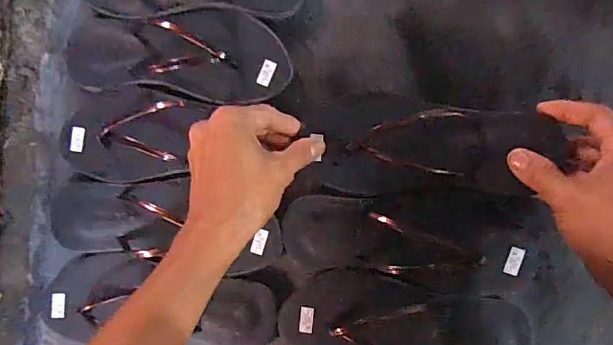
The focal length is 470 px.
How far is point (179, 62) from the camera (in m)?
0.449
